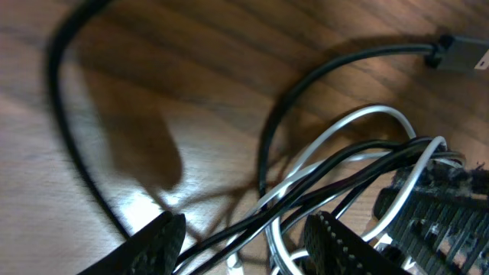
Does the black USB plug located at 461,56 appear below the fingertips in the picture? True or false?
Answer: False.
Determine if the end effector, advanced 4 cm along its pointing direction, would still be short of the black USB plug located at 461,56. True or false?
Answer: True.
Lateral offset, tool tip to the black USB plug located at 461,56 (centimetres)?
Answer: Right by 11.0 cm.
